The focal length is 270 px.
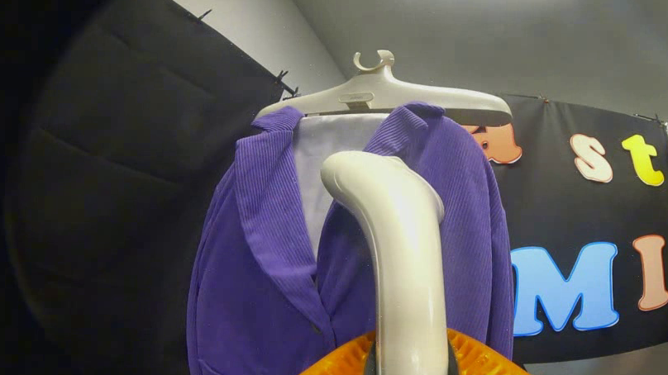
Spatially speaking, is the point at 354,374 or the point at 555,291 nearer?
the point at 354,374

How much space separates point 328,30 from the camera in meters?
2.194

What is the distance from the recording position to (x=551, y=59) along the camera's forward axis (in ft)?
5.176

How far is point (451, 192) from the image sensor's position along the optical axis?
0.228 meters

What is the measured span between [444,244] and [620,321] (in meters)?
0.768

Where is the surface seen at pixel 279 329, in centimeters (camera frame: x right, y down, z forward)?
(-5.9, 14.5, 21.6)

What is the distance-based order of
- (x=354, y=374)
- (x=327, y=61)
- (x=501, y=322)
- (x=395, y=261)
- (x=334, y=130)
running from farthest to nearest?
(x=327, y=61) → (x=334, y=130) → (x=501, y=322) → (x=395, y=261) → (x=354, y=374)

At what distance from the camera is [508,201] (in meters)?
0.691

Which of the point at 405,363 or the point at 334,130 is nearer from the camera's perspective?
the point at 405,363

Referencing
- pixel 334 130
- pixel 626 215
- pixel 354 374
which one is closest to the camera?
pixel 354 374

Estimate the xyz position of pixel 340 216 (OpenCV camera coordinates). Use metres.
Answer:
(0.005, 0.030, 0.243)

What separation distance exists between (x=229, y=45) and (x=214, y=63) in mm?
150

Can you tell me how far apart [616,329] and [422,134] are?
827 mm

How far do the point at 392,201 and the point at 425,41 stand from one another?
2.557 m

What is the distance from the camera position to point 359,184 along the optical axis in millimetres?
150

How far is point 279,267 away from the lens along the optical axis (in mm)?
223

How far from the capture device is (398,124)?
0.880ft

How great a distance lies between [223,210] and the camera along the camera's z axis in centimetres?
30.1

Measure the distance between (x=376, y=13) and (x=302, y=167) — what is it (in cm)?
231.3

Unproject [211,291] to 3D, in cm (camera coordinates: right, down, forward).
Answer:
(-14.7, 12.4, 26.4)

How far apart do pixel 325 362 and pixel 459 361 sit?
0.194ft

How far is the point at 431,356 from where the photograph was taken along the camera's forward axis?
86mm

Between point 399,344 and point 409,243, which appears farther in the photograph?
point 409,243
